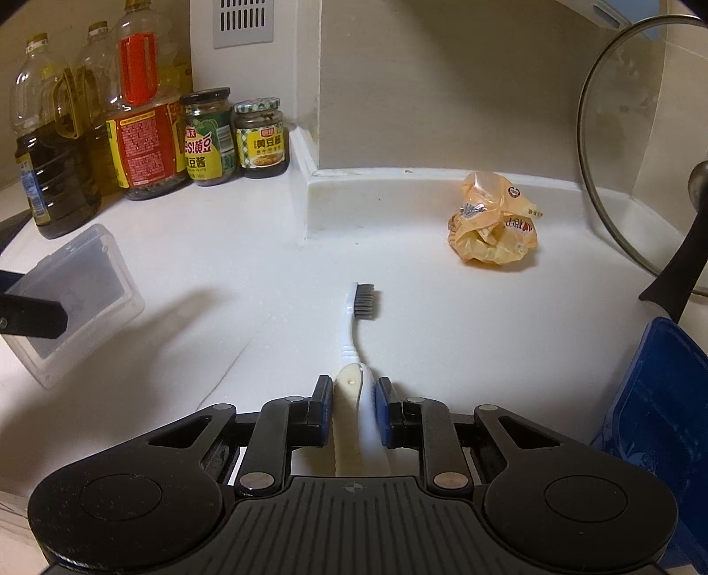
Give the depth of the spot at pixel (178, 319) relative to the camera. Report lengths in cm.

20.8 centimetres

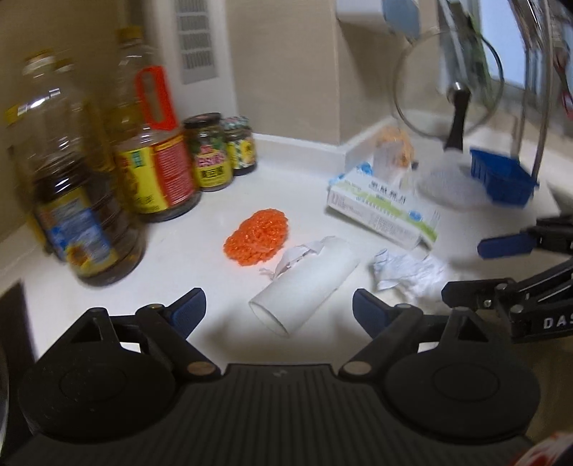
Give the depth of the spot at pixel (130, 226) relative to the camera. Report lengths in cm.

30.1 centimetres

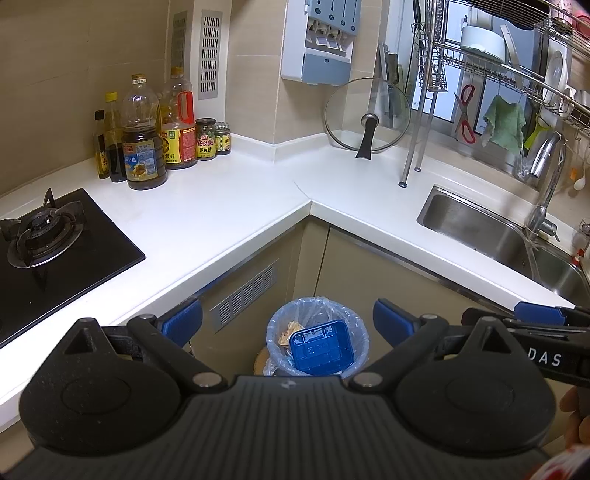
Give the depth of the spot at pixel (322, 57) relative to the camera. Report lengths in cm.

67.9 centimetres

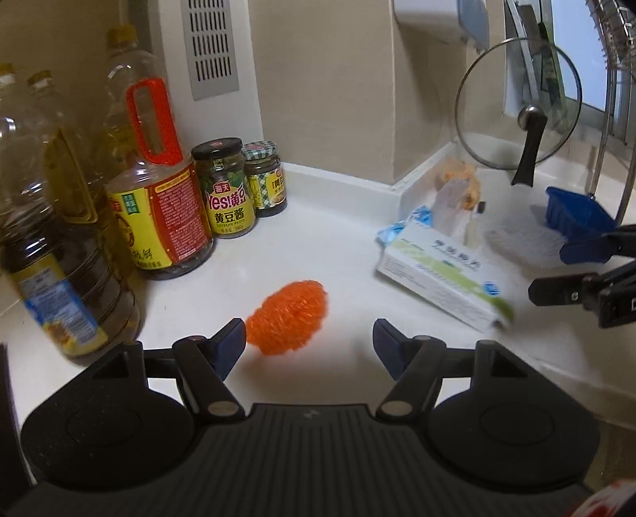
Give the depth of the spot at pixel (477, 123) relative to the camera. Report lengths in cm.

61.2 centimetres

